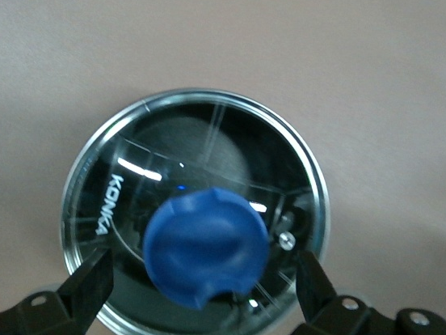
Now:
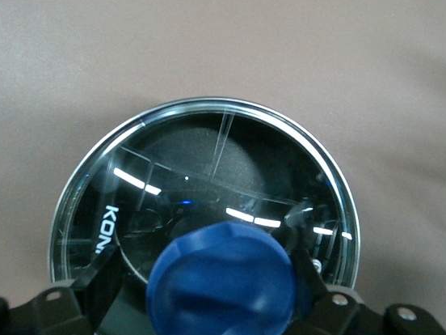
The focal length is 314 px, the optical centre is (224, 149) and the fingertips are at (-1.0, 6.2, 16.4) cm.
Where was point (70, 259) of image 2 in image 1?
[79, 235]
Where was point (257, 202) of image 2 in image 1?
[243, 188]
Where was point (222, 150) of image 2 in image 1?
[214, 141]
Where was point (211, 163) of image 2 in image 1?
[203, 152]
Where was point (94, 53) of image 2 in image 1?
[91, 46]
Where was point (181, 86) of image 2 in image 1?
[170, 78]
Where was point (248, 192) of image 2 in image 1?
[235, 179]
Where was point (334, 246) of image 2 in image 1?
[307, 225]
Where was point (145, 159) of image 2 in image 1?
[144, 145]
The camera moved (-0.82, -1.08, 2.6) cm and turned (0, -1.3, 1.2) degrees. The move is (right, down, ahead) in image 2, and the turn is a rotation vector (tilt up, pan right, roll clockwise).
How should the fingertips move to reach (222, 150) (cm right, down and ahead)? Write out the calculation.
Same point in image 1: (214, 141)
Lens distortion: small
Corrected for the turn = (214, 141) rotated by (0, 1.3, -1.2) degrees = (221, 141)
Parallax in y = 141 - 150 = -9 px, too small to triangulate
Estimated depth ~ 22.4 cm
Right of the camera = (x - centre x) * depth / focal length = (222 - 224) * 22.4 / 314 = -0.1 cm
Down from the camera = (y - centre y) * depth / focal length = (150 - 149) * 22.4 / 314 = 0.1 cm
From the fingertips = (right, down, depth) - fingertips = (-0.1, 0.1, 22.4) - (-1.0, 6.2, 16.4) = (0.9, -6.1, 6.0) cm
Between the fingers? no
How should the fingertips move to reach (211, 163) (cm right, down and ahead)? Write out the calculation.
Same point in image 1: (203, 152)
Lens distortion: too large to triangulate
Estimated depth ~ 22.4 cm
Right of the camera = (x - centre x) * depth / focal length = (211 - 224) * 22.4 / 314 = -0.9 cm
Down from the camera = (y - centre y) * depth / focal length = (163 - 149) * 22.4 / 314 = 1.0 cm
From the fingertips = (right, down, depth) - fingertips = (-0.9, 1.0, 22.4) - (-1.0, 6.2, 16.4) = (0.1, -5.2, 6.0) cm
Between the fingers? no
